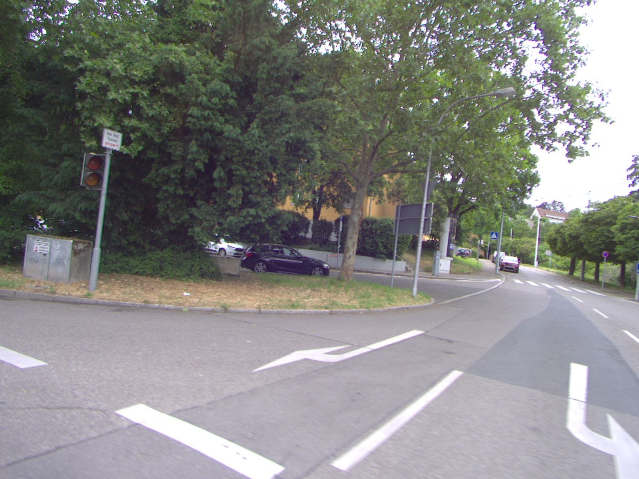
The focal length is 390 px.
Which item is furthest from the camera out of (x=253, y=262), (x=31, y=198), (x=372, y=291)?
(x=253, y=262)

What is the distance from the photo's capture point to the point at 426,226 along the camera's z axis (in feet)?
46.6

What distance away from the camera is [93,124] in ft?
30.7

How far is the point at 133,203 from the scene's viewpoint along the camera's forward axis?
11445 millimetres

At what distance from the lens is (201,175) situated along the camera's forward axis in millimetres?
11431

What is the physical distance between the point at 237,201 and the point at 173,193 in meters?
1.75

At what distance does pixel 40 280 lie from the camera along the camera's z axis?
31.4 feet

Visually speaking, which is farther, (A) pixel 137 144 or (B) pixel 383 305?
(B) pixel 383 305

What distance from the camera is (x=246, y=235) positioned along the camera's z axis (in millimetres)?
11688

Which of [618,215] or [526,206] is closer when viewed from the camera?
[618,215]

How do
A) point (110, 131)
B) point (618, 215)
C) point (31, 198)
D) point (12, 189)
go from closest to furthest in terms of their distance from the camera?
1. point (110, 131)
2. point (31, 198)
3. point (12, 189)
4. point (618, 215)

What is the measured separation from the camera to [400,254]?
28.9 m

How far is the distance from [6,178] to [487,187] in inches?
662

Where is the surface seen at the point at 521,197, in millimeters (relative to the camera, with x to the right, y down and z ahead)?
(16723, -3352, 32361)

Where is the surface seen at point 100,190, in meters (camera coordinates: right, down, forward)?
(-5.51, -1.19, 10.06)

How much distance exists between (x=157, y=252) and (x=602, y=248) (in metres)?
33.7

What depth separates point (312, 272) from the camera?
1841 cm

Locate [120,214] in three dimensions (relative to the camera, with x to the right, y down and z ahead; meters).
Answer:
(-5.52, -0.66, 11.06)

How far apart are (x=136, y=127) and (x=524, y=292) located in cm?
1971

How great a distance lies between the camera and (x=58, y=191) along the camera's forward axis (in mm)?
10484

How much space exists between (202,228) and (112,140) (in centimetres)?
285

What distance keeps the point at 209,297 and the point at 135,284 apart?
221 cm
